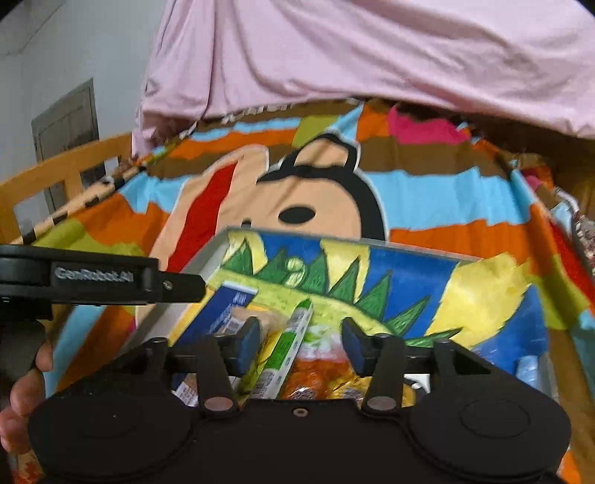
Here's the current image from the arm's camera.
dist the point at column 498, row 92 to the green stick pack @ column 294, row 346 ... 0.53 metres
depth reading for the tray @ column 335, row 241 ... 0.31 metres
